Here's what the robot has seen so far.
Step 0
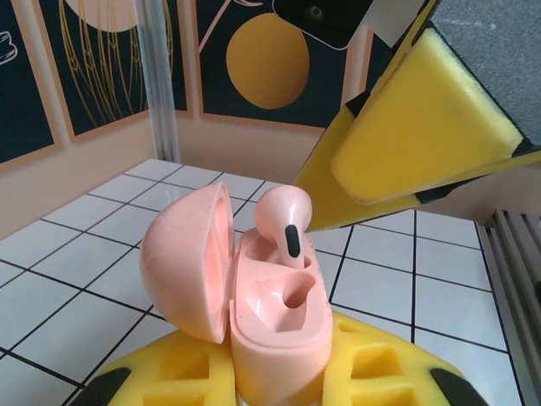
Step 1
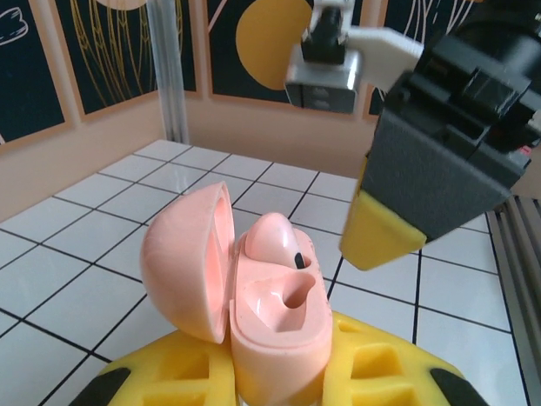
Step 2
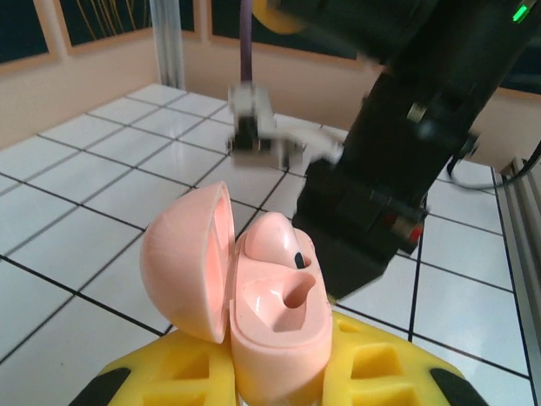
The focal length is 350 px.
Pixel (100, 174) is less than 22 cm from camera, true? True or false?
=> False.
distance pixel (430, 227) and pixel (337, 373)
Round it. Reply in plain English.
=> roughly 43 cm
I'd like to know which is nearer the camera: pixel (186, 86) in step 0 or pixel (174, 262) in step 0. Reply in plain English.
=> That would be pixel (174, 262) in step 0.
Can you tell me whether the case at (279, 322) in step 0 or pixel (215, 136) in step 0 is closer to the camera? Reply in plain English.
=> The case at (279, 322) in step 0 is closer to the camera.
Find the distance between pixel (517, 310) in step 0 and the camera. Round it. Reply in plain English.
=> Maybe 43 cm.
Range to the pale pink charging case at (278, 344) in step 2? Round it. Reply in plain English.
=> Approximately 6 cm.
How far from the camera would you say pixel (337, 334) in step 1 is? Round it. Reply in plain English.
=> Looks like 8 cm.
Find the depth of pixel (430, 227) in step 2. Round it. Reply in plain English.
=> The depth is 44 cm.
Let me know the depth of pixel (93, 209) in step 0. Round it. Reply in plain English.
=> Estimated at 61 cm.
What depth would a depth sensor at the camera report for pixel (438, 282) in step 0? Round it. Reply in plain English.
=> Approximately 47 cm.
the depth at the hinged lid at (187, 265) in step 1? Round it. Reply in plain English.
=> It's roughly 6 cm from the lens.
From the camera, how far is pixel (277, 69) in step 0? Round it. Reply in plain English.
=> Approximately 69 cm.
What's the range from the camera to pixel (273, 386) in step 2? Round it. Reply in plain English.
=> Approximately 6 cm.
